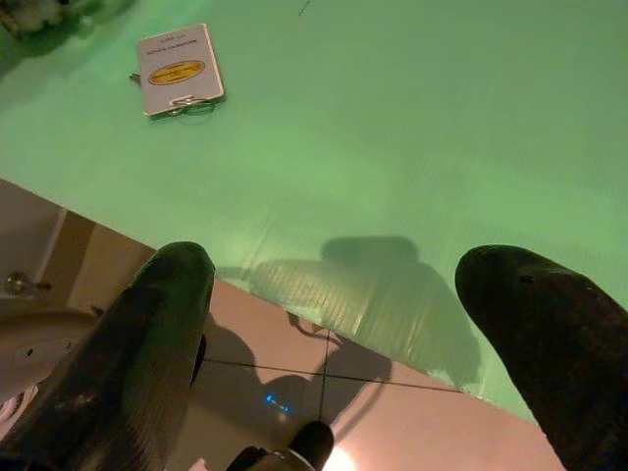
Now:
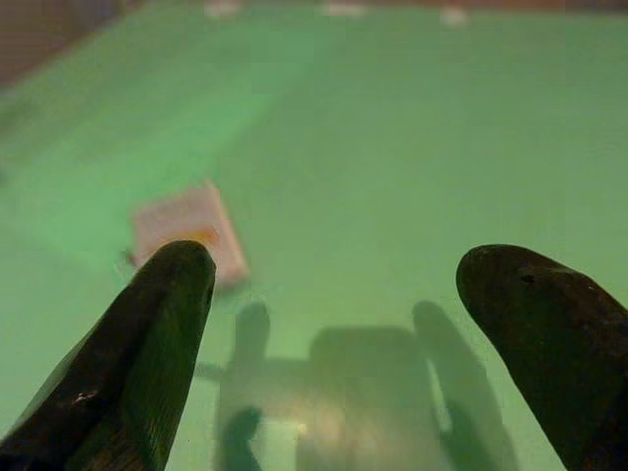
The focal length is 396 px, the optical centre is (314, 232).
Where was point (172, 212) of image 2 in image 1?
[169, 44]
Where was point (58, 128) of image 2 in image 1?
out of view
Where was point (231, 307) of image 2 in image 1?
[211, 116]
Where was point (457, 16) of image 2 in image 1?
out of view
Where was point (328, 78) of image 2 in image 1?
out of view
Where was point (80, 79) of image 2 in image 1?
out of view
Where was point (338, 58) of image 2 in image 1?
out of view
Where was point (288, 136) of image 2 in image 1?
out of view
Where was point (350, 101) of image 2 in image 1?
out of view
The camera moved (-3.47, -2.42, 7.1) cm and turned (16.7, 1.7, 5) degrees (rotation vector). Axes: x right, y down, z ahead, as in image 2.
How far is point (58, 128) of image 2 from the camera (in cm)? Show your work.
Match in image 1: out of view, so can't triangulate
Depth ≈ 27.5 cm
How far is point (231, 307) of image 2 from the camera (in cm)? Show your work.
Match in image 1: (211, 116)
Lens distortion: small
Without the rotation = (211, 116) rotated by (-16.7, -1.7, -5) degrees = (198, 244)
Parallax in y = 244 - 307 = -63 px
Pixels from centre = 244 - 232 = 12 px
Depth = (focal length × move down - pixels from centre × move ahead) / parallax = (396 × (-2.42) - 12 × 7.1) / (-63) = (-958.32 - 85.2) / (-63) = -1043.52 / (-63) = 16.6 cm
